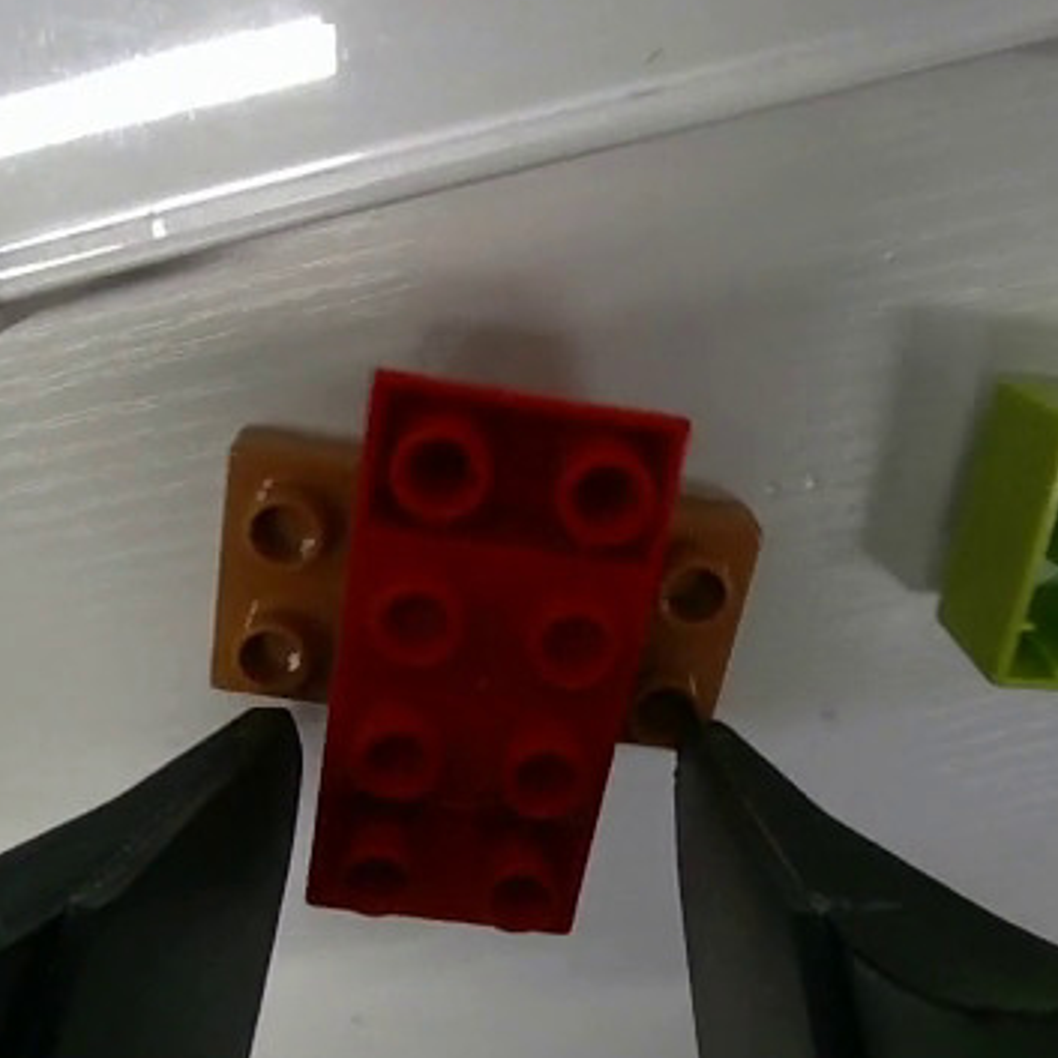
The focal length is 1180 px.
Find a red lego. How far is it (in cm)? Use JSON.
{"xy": [508, 511], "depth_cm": 12.1}
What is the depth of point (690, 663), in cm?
13.9
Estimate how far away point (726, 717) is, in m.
0.160
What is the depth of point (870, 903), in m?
0.087
